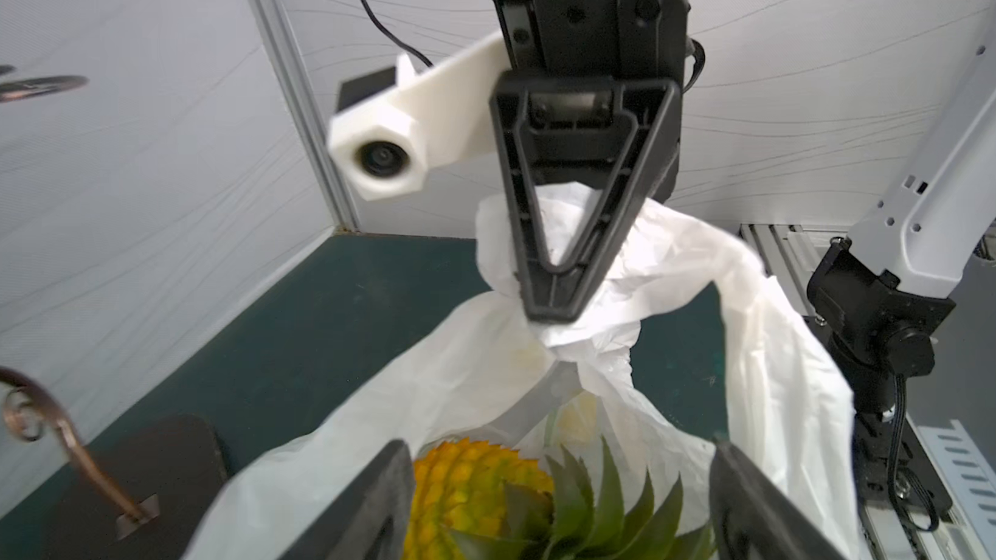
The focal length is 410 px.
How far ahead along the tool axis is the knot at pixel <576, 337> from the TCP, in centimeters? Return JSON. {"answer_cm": 3.1}
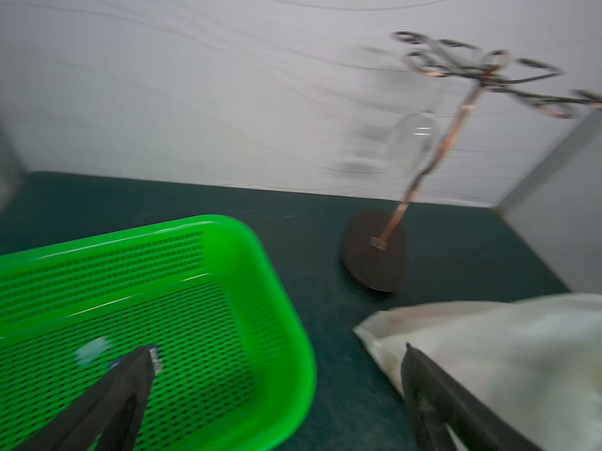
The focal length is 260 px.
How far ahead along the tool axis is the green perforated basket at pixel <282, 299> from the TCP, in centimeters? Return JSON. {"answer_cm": 16.2}
